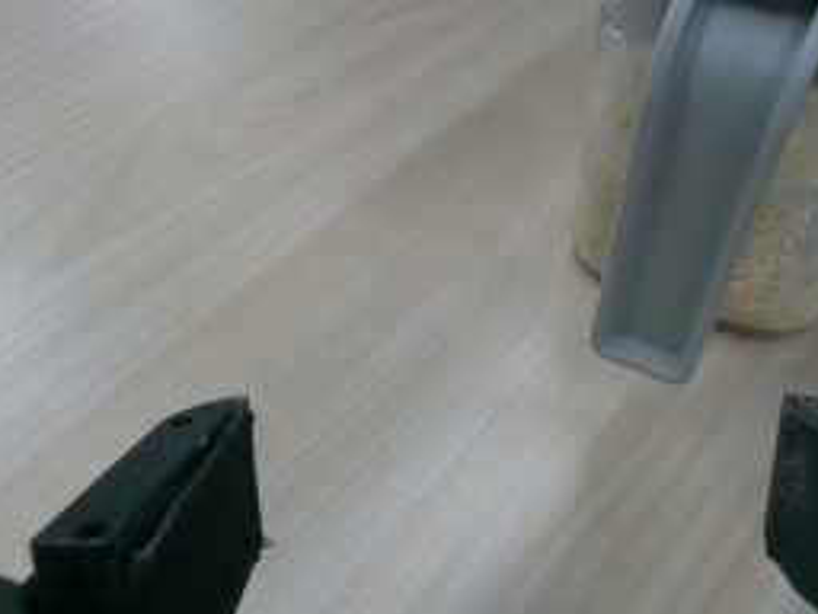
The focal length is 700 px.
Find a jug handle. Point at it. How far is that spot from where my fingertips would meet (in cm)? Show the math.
Where the fingertips would meet: at (519, 430), depth ~ 11.4 cm
Jug handle: at (739, 49), depth ~ 10.3 cm
Forward = object depth - fingertip depth = 10.3 - 11.4 = -1.1 cm
Right of the fingertips ~ 3.2 cm
Down from the fingertips ~ -5.7 cm
Distance = sqrt(forward**2 + right**2 + down**2) = sqrt((-1.1)**2 + 3.2**2 + (-5.7)**2) = 6.6 cm
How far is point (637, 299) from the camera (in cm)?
13.5
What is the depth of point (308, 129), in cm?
23.4
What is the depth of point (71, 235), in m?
0.207
